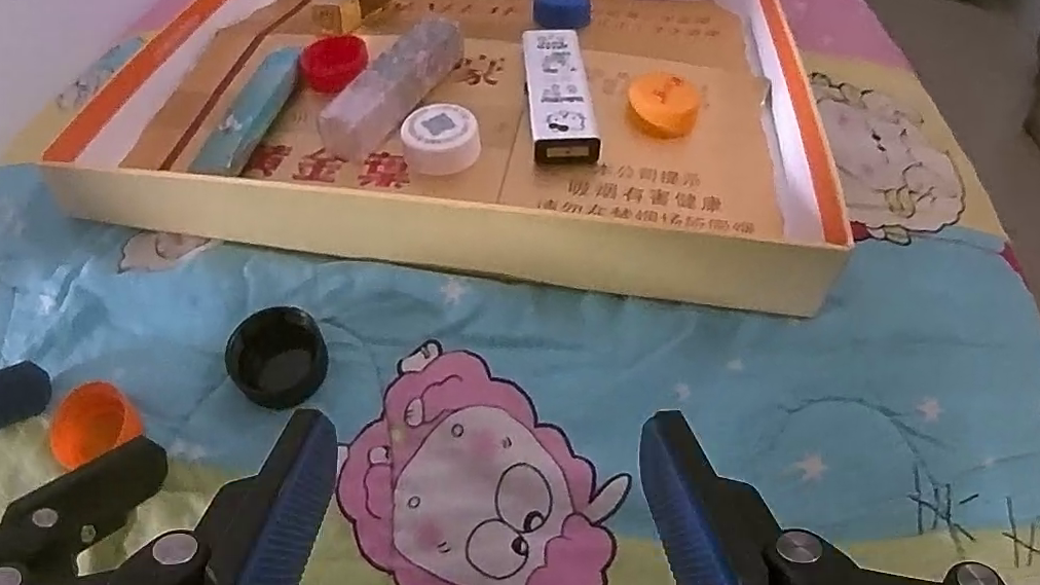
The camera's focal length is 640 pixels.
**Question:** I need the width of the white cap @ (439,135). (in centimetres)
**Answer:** 2.8

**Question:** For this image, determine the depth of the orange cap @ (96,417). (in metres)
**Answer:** 0.165

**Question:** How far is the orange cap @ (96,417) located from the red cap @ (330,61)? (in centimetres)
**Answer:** 18.9

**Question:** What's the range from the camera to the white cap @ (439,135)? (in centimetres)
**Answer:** 23.0

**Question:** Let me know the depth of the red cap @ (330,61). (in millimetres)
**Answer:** 281

